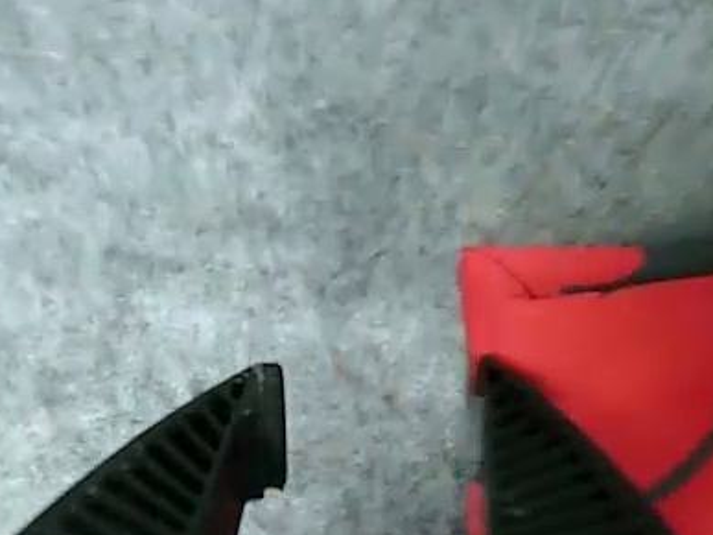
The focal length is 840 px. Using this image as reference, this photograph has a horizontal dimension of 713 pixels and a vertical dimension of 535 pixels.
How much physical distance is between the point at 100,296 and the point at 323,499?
54mm

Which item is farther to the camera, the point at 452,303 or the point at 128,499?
the point at 452,303

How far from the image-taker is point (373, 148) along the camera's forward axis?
0.130 metres

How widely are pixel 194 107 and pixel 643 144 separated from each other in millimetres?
69

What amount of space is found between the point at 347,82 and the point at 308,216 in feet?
0.072

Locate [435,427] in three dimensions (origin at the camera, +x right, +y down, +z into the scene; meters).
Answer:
(0.014, 0.028, 0.148)

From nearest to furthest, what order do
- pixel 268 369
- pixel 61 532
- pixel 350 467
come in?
pixel 61 532, pixel 268 369, pixel 350 467

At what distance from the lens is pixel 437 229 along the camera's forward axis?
0.135 meters

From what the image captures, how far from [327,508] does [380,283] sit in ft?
0.145

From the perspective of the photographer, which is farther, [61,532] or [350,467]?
[350,467]

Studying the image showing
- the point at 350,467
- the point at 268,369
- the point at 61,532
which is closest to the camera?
the point at 61,532

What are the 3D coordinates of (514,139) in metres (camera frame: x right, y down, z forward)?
(0.024, -0.020, 0.130)

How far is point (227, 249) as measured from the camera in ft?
0.439

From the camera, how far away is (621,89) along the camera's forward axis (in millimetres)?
129

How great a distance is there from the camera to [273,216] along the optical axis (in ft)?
0.435

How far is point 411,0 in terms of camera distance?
12.2cm

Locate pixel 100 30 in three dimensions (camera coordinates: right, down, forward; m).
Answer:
(-0.037, -0.035, 0.121)

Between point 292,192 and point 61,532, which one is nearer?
point 61,532

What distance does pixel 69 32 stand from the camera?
12.1 centimetres

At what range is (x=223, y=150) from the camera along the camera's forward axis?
128mm

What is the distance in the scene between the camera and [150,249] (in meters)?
0.133
